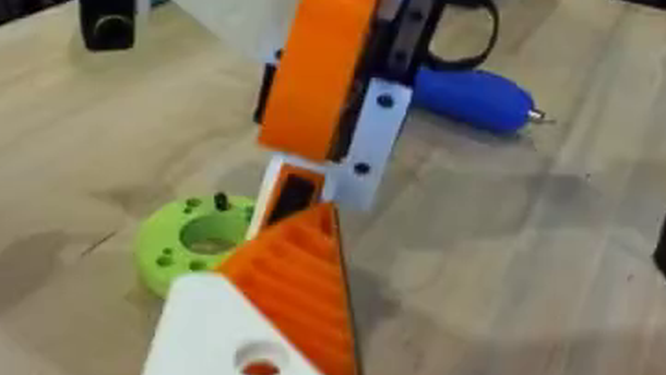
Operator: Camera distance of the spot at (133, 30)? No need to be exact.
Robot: 36 cm
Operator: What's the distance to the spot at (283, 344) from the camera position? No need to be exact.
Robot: 11 cm
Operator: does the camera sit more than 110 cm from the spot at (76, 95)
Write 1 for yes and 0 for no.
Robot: 0
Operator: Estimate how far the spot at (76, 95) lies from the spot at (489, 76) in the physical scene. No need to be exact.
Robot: 35 cm
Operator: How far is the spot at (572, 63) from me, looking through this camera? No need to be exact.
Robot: 69 cm
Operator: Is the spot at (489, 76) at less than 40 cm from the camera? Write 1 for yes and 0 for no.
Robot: 0
